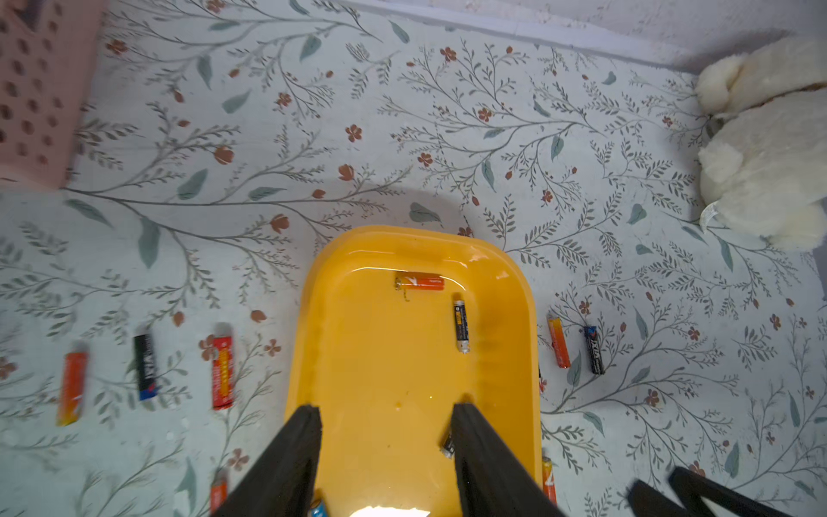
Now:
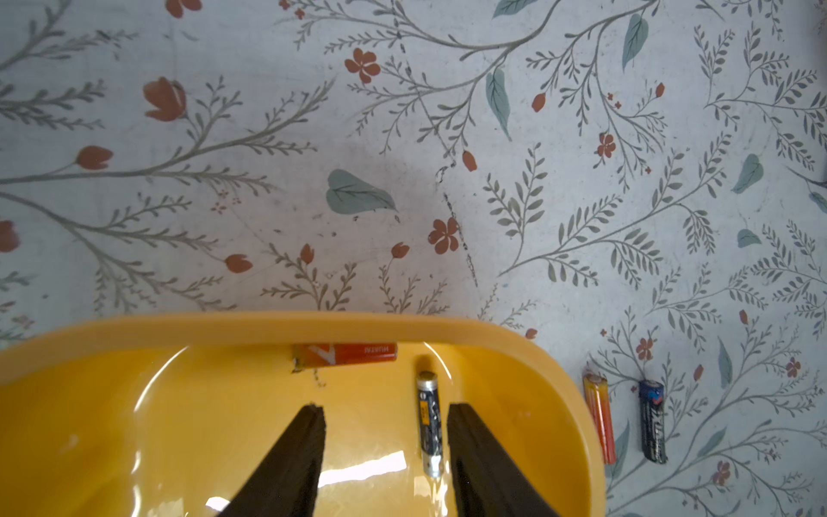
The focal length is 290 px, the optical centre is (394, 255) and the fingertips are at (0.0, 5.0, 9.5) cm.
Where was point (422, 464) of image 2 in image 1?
[457, 347]
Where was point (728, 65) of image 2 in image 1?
[613, 158]
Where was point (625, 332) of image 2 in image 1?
[570, 296]
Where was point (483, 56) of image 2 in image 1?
[479, 155]
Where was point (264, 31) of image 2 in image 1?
[385, 146]
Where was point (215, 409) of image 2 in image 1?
[363, 300]
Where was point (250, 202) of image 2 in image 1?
[377, 214]
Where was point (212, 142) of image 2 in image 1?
[363, 189]
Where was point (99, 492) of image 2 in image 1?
[317, 329]
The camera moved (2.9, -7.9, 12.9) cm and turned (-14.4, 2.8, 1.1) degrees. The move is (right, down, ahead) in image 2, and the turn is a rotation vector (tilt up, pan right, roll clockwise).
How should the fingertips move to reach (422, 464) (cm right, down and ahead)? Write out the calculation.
Same point in image 1: (457, 347)
Lens distortion: small
Without the rotation = (457, 347) rotated by (14.4, -2.8, -1.1) degrees = (441, 270)
Shift in y = 270 - 464 = -194 px
Pixels from centre = 270 - 255 = 15 px
Depth = (focal length × move down - pixels from centre × move ahead) / shift = (290 × (-7.9) - 15 × 12.9) / (-194) = (-2291 - 193.5) / (-194) = -2484.5 / (-194) = 12.8 cm
Right of the camera ≈ 1.3 cm
Down from the camera ≈ 8.7 cm
From the fingertips = (right, down, depth) - fingertips = (1.3, 8.7, 12.8) - (0.0, 5.0, 9.5) = (1.3, 3.7, 3.3) cm
Would closing now pinch that exact spot? no
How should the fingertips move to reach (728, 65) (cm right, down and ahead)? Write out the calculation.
Same point in image 1: (613, 158)
Lens distortion: small
Without the rotation = (613, 158) rotated by (14.4, -2.8, -1.1) degrees = (615, 68)
Shift in x = 615 - 728 = -113 px
Pixels from centre = 615 - 394 = 221 px
Depth = (focal length × move right - pixels from centre × move ahead) / shift = (290 × 2.9 - 221 × 12.9) / (-113) = (841 - 2850.9) / (-113) = -2009.9 / (-113) = 17.8 cm
Right of the camera ≈ 20.6 cm
Down from the camera ≈ -10.9 cm
From the fingertips = (right, down, depth) - fingertips = (20.6, -10.9, 17.8) - (0.0, 5.0, 9.5) = (20.6, -15.9, 8.3) cm
Would closing now pinch that exact spot? no
